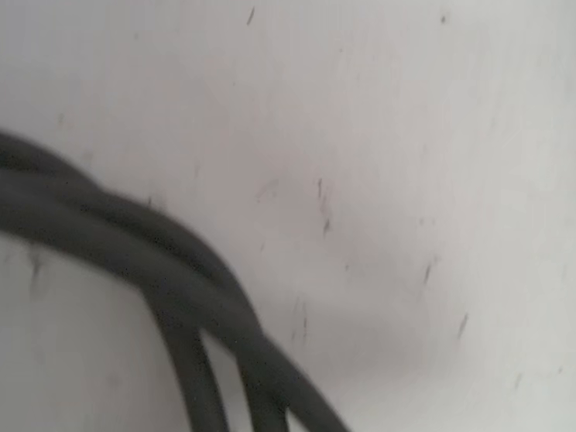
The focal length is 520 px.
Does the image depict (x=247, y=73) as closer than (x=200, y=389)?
No

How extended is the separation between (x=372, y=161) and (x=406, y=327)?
0.040m

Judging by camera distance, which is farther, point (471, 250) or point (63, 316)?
point (471, 250)

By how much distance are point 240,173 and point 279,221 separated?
0.046ft

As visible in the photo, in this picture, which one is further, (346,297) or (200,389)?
(346,297)

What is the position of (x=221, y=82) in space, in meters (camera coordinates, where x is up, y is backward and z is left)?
(0.028, -0.121, 0.015)

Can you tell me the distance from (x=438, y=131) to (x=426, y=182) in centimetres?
1.3

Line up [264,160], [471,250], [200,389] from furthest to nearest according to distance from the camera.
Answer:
[471,250]
[264,160]
[200,389]

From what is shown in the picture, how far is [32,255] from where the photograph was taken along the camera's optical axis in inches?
4.08

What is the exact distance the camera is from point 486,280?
14.4 cm

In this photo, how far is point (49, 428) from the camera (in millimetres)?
101

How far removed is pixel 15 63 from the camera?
0.106 m

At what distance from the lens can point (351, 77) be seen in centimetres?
13.3

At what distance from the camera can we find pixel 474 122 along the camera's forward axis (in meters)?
0.146

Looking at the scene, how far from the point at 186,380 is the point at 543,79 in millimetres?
126

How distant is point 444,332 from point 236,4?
0.092m

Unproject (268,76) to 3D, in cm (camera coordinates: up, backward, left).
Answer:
(3.0, -12.5, 0.5)

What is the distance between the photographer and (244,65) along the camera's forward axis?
12.3cm

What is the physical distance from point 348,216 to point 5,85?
0.080 meters

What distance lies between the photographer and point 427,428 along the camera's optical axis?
0.436 ft

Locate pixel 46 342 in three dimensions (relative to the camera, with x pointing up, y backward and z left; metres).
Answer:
(-0.025, -0.103, 0.050)

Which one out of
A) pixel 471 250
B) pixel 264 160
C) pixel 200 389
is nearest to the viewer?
pixel 200 389

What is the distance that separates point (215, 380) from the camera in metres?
0.103
